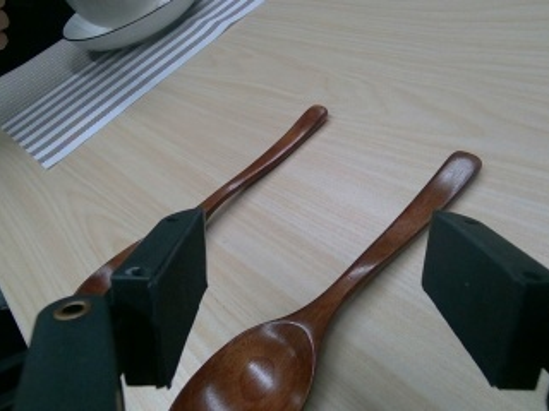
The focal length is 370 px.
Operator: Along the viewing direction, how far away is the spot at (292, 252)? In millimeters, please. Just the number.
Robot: 185
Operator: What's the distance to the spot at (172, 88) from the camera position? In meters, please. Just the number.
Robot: 0.337
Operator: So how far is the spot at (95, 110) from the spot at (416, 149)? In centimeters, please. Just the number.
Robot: 30.1
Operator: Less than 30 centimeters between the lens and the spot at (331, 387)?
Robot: Yep.
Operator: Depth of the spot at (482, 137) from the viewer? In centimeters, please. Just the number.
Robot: 19.3
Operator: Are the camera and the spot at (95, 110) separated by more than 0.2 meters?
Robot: Yep.
